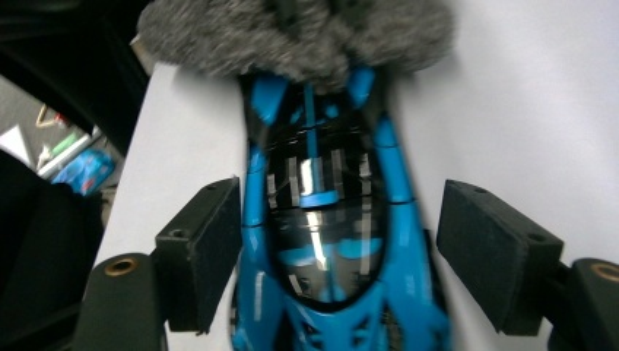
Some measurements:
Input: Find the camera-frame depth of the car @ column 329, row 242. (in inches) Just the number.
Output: 4.2
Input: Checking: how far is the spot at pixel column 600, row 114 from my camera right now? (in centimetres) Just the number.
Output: 13.2
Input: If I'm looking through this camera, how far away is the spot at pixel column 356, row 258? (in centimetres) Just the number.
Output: 9.9
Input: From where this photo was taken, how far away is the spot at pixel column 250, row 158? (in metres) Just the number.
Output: 0.117
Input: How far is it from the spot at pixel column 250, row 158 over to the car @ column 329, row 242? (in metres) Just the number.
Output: 0.042
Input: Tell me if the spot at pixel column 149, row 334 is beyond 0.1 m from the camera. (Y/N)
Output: N
